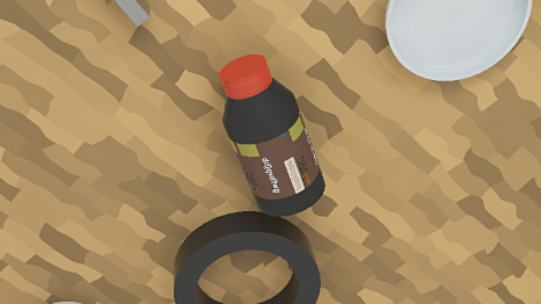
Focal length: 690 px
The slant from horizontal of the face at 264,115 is 31 degrees.
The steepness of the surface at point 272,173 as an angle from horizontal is 11 degrees.
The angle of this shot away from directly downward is 32 degrees.
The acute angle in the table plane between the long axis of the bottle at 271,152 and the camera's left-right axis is 72 degrees.
